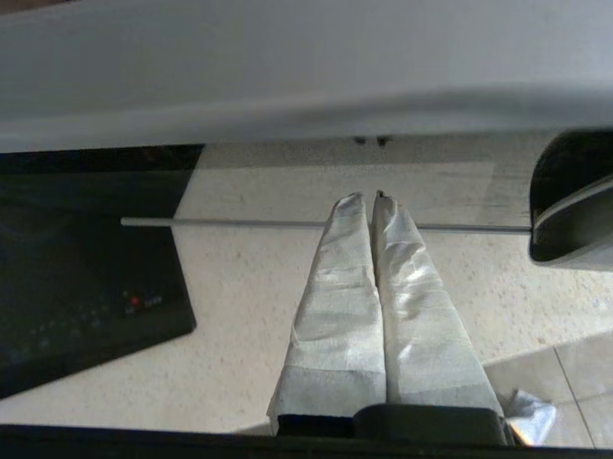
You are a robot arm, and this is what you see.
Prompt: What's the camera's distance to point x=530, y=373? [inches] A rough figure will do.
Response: About 12 inches from the camera.

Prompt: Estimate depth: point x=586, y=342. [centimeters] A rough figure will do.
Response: Around 29 centimeters.

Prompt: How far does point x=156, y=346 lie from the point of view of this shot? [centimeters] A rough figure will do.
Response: 40 centimeters.

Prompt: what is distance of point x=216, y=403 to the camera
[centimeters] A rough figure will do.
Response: Looks like 38 centimeters.

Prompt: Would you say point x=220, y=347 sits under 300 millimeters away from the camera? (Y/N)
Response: N

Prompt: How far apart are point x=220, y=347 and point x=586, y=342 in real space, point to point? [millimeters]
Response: Straight line: 298 millimeters.

